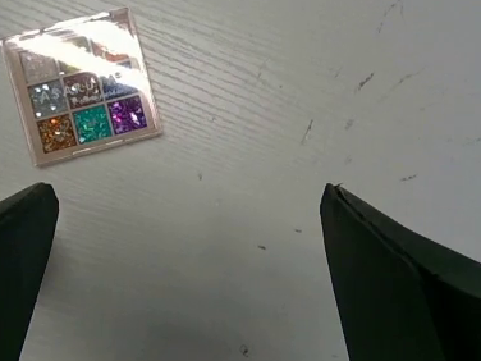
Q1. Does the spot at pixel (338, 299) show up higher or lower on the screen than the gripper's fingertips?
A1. Lower

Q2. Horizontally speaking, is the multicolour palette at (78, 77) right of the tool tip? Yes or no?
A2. No

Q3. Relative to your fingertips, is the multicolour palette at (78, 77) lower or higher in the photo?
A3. Higher

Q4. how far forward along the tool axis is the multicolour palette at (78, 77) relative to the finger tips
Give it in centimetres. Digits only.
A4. 11.7

